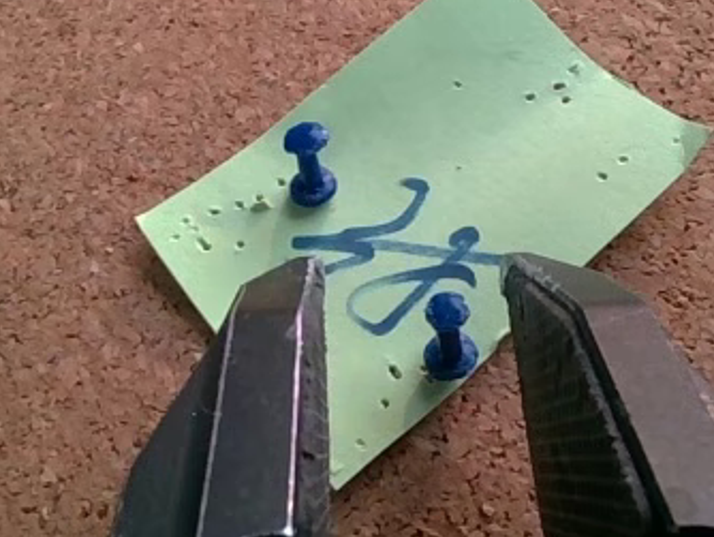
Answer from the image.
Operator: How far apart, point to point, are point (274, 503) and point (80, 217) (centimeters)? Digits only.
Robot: 9
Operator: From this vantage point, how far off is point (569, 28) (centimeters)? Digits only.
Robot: 14
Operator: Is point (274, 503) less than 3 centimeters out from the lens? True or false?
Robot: false
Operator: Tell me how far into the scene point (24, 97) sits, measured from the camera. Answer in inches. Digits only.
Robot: 6
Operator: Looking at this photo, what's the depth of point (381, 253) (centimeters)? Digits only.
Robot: 13
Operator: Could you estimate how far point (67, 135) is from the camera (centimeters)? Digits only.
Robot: 14
